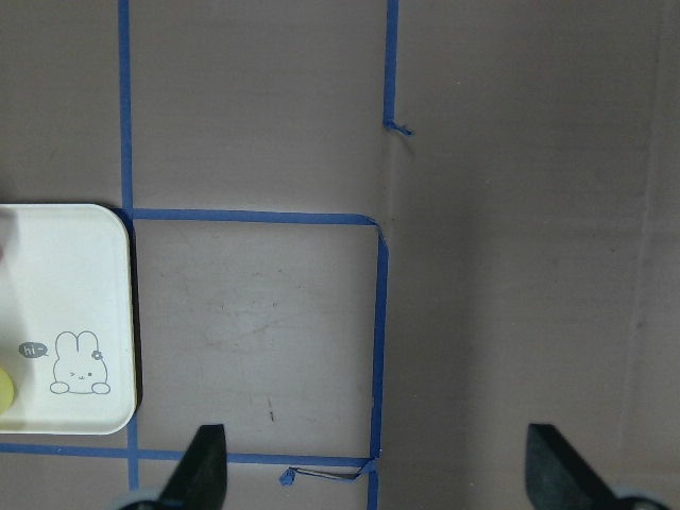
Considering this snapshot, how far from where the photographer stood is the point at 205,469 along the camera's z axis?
0.124 metres

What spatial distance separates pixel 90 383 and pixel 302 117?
32.8 cm

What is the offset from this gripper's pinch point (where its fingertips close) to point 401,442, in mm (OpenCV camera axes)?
(45, 124, 323)

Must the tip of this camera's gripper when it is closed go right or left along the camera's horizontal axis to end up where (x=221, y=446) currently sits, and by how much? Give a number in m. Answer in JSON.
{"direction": "left", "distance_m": 0.047}

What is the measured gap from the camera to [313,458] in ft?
1.599

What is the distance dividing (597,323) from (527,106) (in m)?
0.212

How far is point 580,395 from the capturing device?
0.473 metres

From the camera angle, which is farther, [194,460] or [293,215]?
[293,215]

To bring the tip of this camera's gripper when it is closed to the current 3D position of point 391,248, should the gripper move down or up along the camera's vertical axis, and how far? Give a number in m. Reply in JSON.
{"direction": "up", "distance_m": 0.066}

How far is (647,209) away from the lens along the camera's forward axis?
1.478 feet

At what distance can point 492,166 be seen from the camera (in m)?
0.448

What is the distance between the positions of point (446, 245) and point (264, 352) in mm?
201

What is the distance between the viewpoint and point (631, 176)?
447mm

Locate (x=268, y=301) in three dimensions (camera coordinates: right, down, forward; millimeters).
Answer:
(-71, 42, 469)

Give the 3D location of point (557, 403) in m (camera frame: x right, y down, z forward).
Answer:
(0.207, 0.141, 0.475)

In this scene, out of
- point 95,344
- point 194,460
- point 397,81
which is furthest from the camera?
point 95,344

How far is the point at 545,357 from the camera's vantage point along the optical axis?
1.540 ft

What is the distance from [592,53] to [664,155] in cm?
11.3

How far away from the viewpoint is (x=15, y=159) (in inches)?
17.98

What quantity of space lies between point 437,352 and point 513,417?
0.099 meters

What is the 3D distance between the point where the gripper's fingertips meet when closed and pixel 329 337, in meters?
0.313

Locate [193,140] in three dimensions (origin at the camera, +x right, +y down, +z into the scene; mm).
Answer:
(-136, -107, 452)

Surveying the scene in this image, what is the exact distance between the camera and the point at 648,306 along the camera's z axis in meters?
0.461

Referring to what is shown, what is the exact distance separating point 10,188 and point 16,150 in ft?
0.119

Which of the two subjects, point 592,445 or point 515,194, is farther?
point 592,445

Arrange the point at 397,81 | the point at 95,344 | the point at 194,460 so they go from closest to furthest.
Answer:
the point at 194,460
the point at 397,81
the point at 95,344

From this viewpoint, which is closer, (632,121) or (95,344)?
(632,121)
